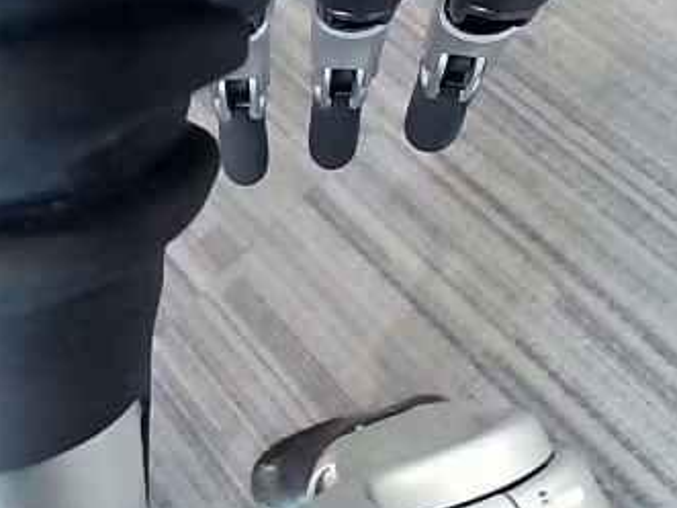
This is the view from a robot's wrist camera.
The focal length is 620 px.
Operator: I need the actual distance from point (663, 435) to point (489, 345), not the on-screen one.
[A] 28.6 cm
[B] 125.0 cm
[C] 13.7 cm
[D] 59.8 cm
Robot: [C] 13.7 cm
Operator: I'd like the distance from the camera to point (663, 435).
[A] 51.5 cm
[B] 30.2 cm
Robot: [A] 51.5 cm
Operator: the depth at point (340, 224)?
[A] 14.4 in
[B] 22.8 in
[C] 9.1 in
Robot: [B] 22.8 in
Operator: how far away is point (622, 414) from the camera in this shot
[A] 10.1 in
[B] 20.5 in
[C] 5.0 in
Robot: [B] 20.5 in
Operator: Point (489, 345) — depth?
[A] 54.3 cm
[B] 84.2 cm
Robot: [A] 54.3 cm
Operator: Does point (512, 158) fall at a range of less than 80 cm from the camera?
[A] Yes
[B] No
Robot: [A] Yes
